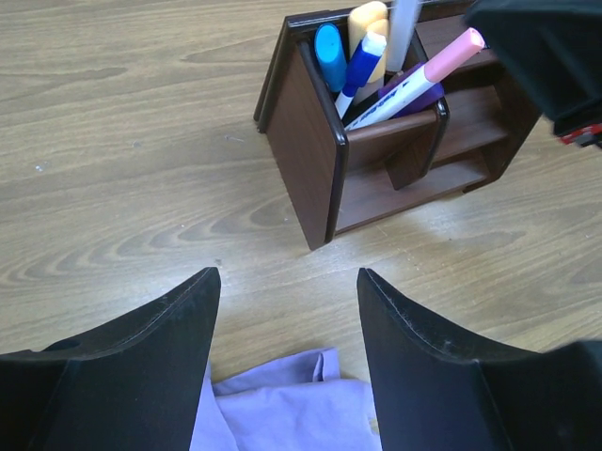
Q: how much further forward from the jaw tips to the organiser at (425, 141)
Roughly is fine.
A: 133 mm
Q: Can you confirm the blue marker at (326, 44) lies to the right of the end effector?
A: yes
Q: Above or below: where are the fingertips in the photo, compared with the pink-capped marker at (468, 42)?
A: below
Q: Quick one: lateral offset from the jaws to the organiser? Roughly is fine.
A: right by 93 mm
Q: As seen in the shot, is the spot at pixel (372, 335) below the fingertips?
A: yes
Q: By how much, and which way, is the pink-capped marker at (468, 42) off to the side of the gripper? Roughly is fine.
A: right by 90 mm
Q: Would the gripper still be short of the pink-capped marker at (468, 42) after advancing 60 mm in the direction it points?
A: yes
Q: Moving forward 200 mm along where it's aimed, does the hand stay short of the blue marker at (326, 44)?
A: no
